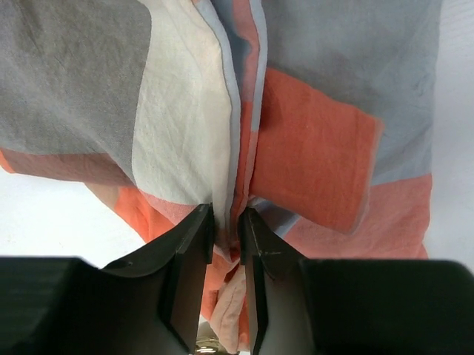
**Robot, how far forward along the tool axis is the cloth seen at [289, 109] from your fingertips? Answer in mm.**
20 millimeters

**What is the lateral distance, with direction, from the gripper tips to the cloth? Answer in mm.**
right 28 millimeters

